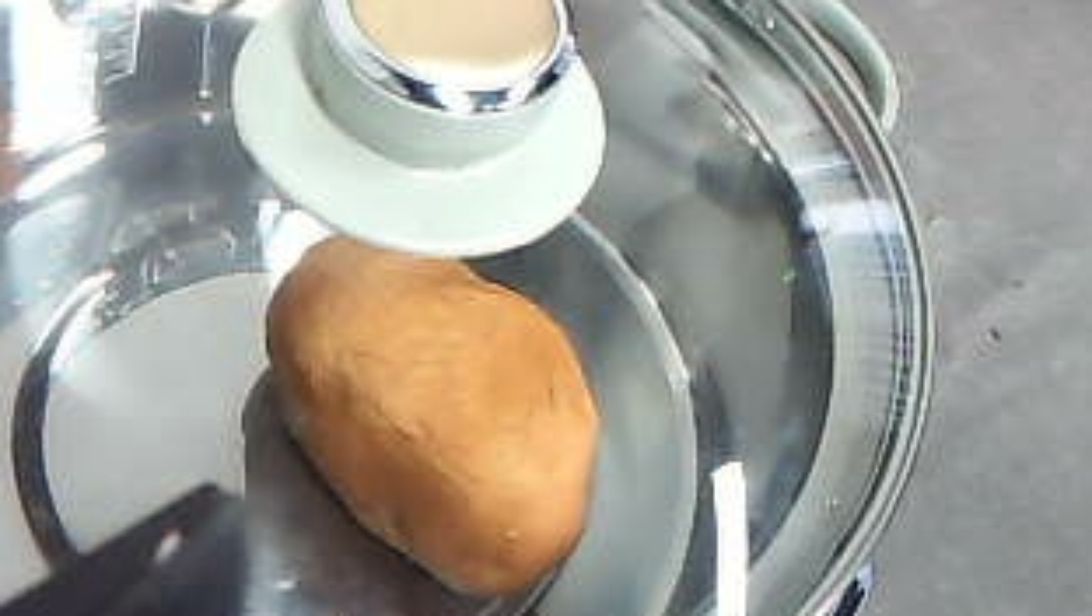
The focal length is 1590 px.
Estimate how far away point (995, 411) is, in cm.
53.3
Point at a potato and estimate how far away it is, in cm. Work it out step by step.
Position in the image: (435, 390)
Edges: (275, 294), (586, 509)
Size in the image = sqrt((586 - 275)**2 + (509 - 294)**2) = 378 px
Actual size ~ 8.7 cm
Distance = focal length * actual size / size in the image = 1590 * 8.7 / 378 = 36.6 cm
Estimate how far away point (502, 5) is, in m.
0.296
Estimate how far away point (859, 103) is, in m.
0.395
